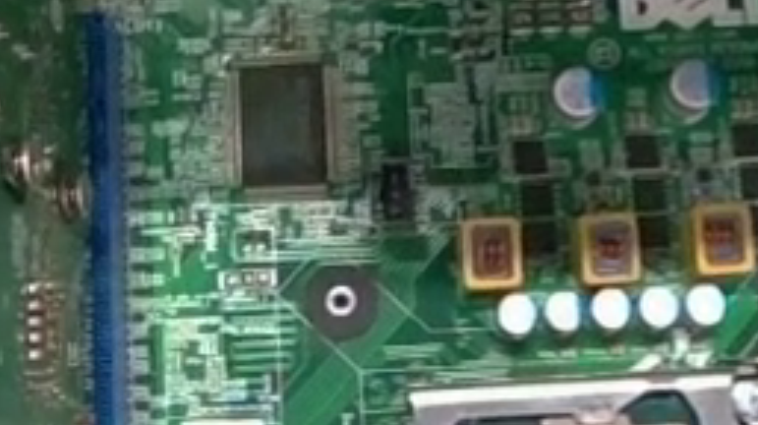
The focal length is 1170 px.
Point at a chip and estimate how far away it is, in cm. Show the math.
Location: (284, 104)
Endpoints: (283, 63), (283, 193)
Size in pixels = 193 - 63 = 130 px
Physical size ≈ 2.1 cm
Distance = focal length * physical size / size in pixels = 1170 * 2.1 / 130 = 18.9 cm
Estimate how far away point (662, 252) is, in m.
0.189
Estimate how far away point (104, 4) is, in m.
0.193
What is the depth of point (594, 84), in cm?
18.7
